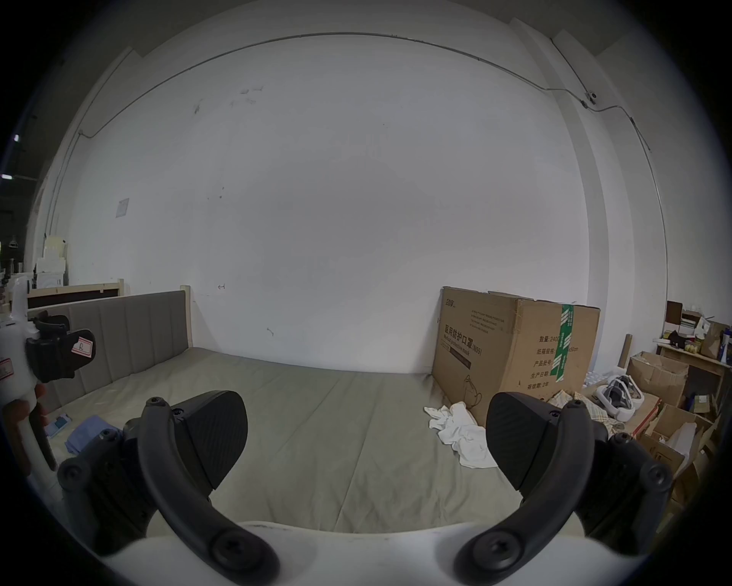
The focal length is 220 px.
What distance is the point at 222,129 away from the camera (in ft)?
3.30

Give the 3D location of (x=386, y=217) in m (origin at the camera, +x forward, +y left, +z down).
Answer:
(1.100, -0.108, -0.405)

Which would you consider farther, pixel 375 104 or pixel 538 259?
pixel 538 259

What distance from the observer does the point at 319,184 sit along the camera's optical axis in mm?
1076

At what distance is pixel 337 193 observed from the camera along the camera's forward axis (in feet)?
3.55

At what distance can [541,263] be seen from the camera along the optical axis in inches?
44.90

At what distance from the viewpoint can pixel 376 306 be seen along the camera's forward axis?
3.730ft

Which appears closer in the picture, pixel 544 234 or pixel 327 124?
pixel 327 124

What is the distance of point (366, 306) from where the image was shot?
113.5 cm

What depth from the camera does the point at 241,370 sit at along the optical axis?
3.060ft

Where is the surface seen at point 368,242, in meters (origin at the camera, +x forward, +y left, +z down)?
(1.109, -0.015, -0.270)

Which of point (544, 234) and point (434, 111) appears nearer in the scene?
point (434, 111)

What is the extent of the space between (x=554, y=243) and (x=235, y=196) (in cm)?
213.3

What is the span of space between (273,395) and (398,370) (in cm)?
68.7

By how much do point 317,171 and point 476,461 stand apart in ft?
4.73

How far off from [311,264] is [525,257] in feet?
4.29

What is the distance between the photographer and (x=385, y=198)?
1.09 metres

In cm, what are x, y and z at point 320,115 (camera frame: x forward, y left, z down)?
(103.6, 28.2, -111.6)

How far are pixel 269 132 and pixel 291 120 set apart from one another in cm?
15.7

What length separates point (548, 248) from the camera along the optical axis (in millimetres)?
1131

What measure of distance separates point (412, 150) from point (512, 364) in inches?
46.61
